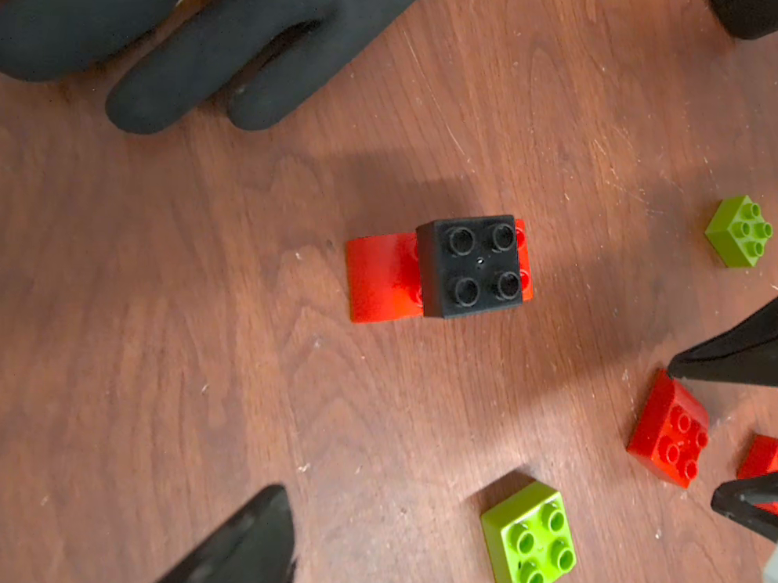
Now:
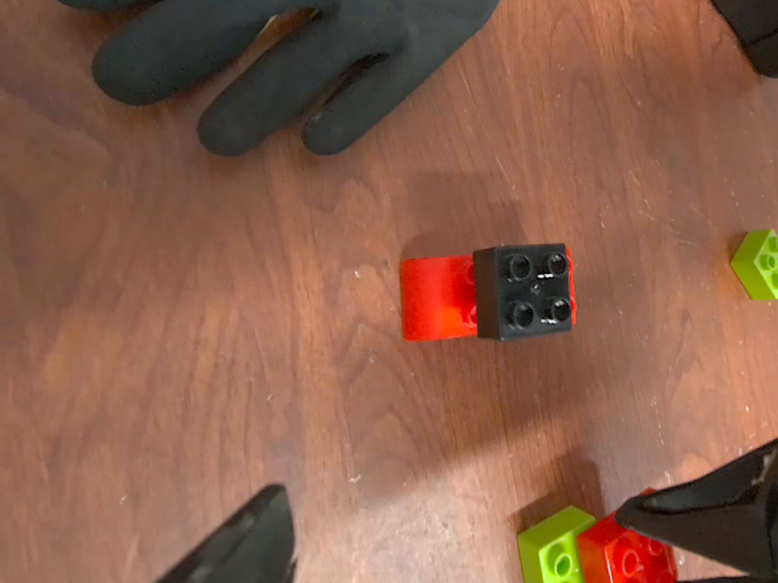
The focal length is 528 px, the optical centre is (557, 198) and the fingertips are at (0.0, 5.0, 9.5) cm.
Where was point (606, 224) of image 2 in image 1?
[570, 195]
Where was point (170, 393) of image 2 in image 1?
[93, 387]
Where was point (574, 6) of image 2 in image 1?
out of view
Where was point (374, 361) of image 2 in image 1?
[320, 346]
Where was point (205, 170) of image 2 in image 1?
[123, 151]
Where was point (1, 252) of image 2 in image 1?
out of view
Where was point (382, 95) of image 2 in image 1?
[315, 64]
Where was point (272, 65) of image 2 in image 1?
[188, 35]
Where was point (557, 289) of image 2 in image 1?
[504, 263]
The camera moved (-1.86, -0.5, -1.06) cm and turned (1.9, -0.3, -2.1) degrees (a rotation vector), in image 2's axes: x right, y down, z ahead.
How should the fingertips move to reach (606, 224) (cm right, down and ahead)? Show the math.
Same point in image 1: (570, 195)
Lens distortion: small
With the camera's turn undone = (570, 195) rotated by (-1.9, 0.3, 2.1) degrees = (573, 213)
Shift in x = 573 − 606 = -33 px
Pixels from centre = 573 − 557 = 16 px
Depth = (focal length × move right − pixels from centre × move ahead) ÷ shift = (528 × (-1.86) − 16 × (-1.06)) ÷ (-33) = (-982.08 − (-16.96)) ÷ (-33) = -965.12 ÷ (-33) = 29.2 cm
Right of the camera = (x − centre x) × depth ÷ focal length = (606 − 557) × 29.2 ÷ 528 = 2.7 cm
Down from the camera = (y − centre y) × depth ÷ focal length = (224 − 198) × 29.2 ÷ 528 = 1.4 cm
From the fingertips = (right, down, depth) − fingertips = (2.7, 1.4, 29.2) − (0.0, 5.0, 9.5) = (2.7, -3.6, 19.7) cm
Would the fingertips close on that exact spot? no
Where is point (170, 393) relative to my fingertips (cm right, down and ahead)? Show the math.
Same point in image 1: (93, 387)
Lens distortion: small
With the camera's turn undone = (93, 387) rotated by (-1.9, 0.3, 2.1) degrees = (85, 389)
Shift in x = 85 − 170 = -85 px
Pixels from centre = 85 − 557 = -472 px
Depth = (focal length × move right − pixels from centre × move ahead) ÷ shift = (528 × (-1.86) − (-472) × (-1.06)) ÷ (-85) = (-982.08 − 500.32) ÷ (-85) = -1482.4 ÷ (-85) = 17.4 cm
Right of the camera ≈ -12.8 cm
Down from the camera ≈ 6.0 cm
From the fingertips = (right, down, depth) − fingertips = (-12.8, 6.0, 17.4) − (0.0, 5.0, 9.5) = (-12.8, 1.0, 7.9) cm
Would the fingertips close on that exact spot? no
